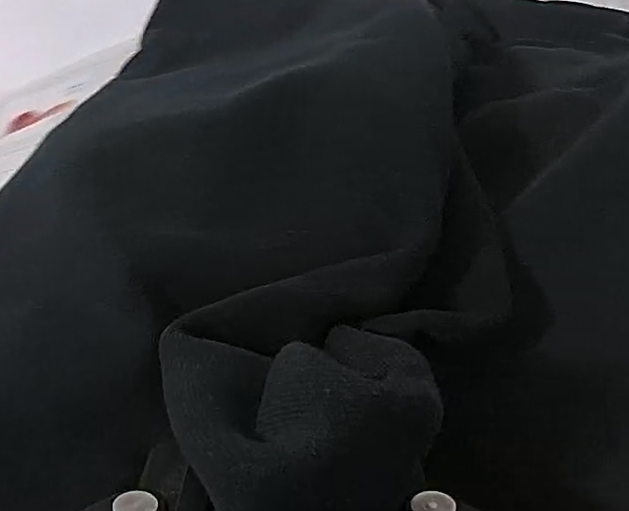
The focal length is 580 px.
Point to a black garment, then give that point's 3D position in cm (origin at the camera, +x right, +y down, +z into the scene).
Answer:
[602, 245], at (7.9, -0.2, 14.6)

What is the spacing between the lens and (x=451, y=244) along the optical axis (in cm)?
15.6

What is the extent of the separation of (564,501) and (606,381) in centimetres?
3.1

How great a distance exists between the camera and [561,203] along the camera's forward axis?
0.509 feet

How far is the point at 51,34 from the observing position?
1.743 feet

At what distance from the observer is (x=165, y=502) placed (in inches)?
3.08

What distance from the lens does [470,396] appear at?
0.132m

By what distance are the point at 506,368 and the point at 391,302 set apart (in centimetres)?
3.3

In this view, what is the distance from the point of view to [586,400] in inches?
4.83

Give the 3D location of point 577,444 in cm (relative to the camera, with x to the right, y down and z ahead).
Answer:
(5.9, 4.2, 11.7)

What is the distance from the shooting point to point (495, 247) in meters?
0.152

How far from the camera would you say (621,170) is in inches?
6.09

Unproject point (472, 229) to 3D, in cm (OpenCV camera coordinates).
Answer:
(4.3, -0.7, 15.6)
